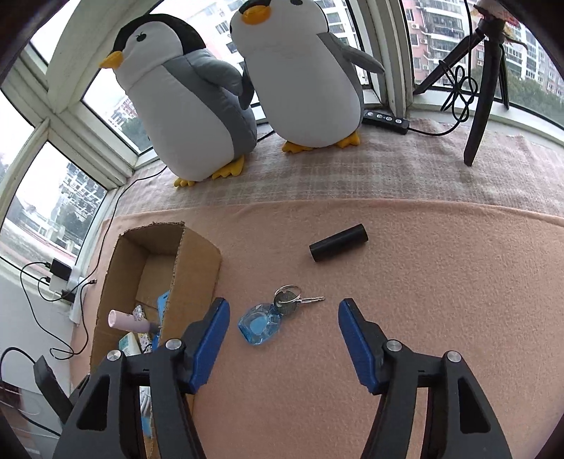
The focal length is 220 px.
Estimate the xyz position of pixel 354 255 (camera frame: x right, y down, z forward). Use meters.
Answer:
(0.064, 0.009, 0.187)

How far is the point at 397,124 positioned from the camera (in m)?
0.223

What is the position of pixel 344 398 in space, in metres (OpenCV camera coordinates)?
(0.049, 0.123, 0.137)

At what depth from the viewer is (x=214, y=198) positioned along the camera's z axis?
0.299m

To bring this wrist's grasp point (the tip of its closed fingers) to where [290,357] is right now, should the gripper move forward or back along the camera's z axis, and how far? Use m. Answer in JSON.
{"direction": "forward", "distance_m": 0.039}

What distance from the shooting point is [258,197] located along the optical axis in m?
0.265

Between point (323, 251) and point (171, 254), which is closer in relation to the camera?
point (323, 251)

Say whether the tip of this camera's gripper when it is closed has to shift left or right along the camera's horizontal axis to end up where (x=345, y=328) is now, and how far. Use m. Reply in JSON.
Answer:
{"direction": "right", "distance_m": 0.029}

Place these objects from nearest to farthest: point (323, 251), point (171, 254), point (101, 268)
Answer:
1. point (323, 251)
2. point (171, 254)
3. point (101, 268)

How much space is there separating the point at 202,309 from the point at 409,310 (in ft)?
0.629

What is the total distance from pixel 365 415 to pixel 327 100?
297mm

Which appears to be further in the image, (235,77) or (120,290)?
(120,290)

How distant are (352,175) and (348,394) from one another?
0.714ft

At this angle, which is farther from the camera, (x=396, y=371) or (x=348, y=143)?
(x=348, y=143)

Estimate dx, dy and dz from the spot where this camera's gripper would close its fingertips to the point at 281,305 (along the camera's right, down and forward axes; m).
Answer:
(-0.002, 0.014, 0.049)

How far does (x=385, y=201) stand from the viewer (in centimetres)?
19.3

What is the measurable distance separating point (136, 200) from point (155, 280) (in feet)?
0.950

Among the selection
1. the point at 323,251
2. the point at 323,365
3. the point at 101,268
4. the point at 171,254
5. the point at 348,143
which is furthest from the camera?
the point at 101,268

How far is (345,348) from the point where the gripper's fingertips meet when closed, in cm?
7.3

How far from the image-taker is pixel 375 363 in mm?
65

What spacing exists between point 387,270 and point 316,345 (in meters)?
0.087

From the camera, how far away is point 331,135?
233 millimetres

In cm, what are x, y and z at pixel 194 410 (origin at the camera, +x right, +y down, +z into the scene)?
(-9.7, 18.1, 17.2)

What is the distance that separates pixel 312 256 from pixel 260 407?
0.152 m

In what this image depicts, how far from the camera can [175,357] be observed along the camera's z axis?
64mm

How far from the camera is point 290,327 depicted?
181mm

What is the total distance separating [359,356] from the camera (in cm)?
7.6
